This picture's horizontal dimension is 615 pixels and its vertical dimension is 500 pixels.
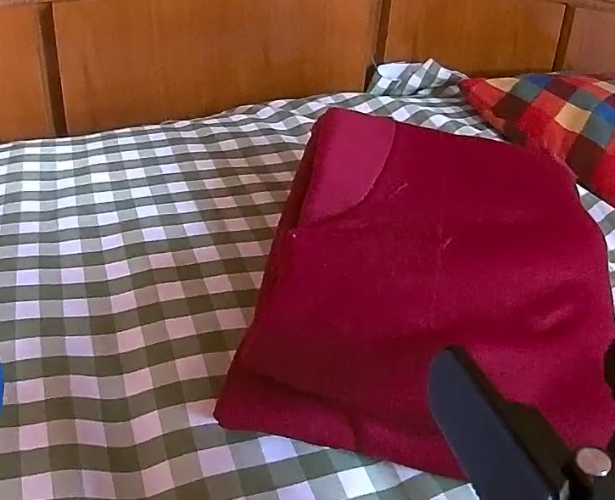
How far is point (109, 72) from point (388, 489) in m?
0.463

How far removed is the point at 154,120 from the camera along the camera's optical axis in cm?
54.2

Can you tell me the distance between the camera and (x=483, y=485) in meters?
0.088

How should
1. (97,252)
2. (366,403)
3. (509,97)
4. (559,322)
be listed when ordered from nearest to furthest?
(366,403) < (559,322) < (97,252) < (509,97)

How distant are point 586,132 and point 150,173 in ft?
1.386

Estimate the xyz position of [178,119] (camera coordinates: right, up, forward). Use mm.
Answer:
(-141, 145, 554)

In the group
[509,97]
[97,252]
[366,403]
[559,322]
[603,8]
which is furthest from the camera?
[603,8]

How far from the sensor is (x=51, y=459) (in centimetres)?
20.4

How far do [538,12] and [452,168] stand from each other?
54.7cm

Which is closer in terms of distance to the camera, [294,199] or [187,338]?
[187,338]

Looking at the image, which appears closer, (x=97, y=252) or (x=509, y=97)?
(x=97, y=252)

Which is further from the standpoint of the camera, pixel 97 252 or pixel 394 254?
pixel 97 252

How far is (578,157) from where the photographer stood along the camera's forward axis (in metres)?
0.454

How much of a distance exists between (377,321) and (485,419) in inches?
4.92

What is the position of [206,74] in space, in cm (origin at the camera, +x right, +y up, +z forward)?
(-10.6, 19.0, 53.7)

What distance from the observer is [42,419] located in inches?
8.61

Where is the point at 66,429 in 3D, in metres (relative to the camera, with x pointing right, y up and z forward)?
(-0.110, -0.088, 0.219)

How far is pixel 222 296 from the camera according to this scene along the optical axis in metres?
0.304

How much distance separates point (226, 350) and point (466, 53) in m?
0.590

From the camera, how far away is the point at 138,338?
27.5cm

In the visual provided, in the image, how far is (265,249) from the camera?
13.54 inches

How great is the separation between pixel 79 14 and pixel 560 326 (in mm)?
479

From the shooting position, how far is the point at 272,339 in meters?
0.204
